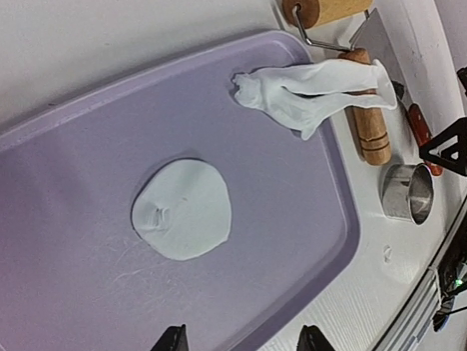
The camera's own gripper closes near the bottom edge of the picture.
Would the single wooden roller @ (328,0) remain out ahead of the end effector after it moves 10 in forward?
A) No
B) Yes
A)
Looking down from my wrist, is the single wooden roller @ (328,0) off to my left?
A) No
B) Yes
A)
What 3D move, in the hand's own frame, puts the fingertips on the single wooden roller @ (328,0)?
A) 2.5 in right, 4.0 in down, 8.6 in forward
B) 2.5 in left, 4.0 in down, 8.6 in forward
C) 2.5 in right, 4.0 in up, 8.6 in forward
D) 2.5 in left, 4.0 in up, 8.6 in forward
C)
